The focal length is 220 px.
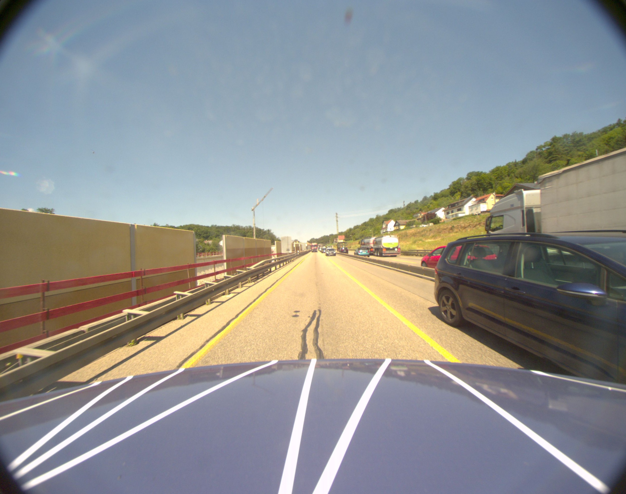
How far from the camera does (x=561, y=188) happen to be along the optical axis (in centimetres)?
857

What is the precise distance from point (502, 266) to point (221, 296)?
6414mm

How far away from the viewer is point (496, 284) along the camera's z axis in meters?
2.97

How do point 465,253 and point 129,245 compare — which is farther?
point 129,245

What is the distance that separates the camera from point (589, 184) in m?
7.00

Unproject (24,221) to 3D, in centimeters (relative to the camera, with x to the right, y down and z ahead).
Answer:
(-811, -77, 616)

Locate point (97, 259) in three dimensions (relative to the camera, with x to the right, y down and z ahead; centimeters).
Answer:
(-802, 36, 812)

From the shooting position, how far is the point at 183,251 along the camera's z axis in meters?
13.4

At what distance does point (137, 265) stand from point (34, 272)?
361 cm

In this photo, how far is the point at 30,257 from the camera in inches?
246

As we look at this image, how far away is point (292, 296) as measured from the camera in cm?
775

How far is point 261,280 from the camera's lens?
1180cm

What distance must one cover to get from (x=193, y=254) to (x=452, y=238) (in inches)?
2144

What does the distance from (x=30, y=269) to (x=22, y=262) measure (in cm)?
27

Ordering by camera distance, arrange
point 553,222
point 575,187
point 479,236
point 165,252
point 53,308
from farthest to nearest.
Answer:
point 479,236, point 165,252, point 553,222, point 575,187, point 53,308

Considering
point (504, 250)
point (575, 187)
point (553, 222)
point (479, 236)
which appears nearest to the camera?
point (504, 250)

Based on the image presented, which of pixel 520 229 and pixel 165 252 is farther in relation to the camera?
pixel 165 252

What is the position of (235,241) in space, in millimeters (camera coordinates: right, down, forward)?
(-7880, -834, 22050)

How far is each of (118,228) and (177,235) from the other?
381cm

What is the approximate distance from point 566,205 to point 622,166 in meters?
1.65

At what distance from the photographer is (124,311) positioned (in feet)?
29.8

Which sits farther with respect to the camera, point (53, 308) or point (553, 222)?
point (553, 222)

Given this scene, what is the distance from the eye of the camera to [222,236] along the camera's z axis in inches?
772
